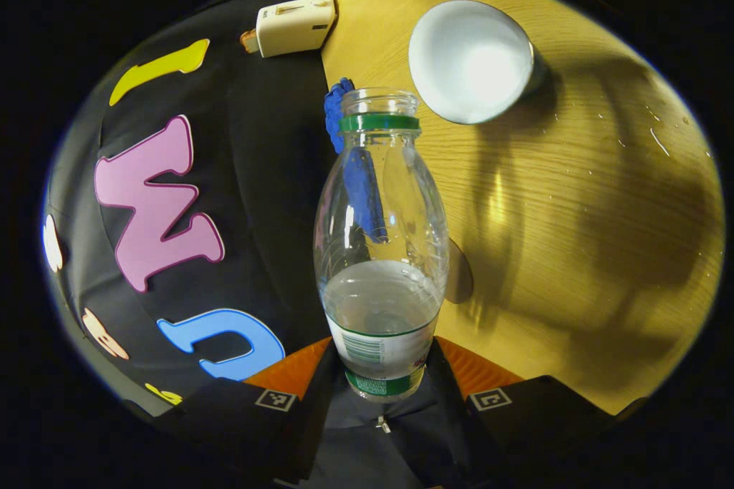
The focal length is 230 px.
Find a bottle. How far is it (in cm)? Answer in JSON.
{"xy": [381, 244], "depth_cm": 7.7}
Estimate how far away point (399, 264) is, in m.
0.079
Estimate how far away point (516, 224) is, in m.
0.142
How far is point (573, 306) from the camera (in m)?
0.109
